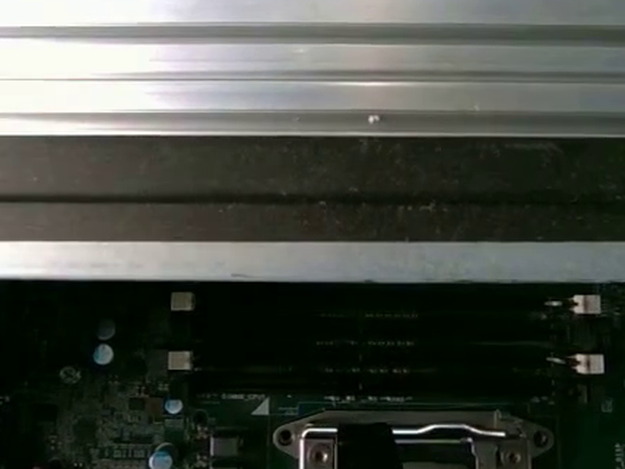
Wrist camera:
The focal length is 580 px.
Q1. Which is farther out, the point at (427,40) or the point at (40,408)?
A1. point at (427,40)

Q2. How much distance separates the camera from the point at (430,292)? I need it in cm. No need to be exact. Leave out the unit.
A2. 22

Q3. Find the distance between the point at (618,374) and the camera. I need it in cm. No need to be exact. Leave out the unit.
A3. 21

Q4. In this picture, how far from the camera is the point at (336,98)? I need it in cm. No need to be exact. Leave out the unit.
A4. 26

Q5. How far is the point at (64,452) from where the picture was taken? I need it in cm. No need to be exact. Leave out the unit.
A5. 22

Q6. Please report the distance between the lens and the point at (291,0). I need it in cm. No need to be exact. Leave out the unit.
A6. 26

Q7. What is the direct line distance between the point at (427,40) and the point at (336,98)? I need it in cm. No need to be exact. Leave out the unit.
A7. 5

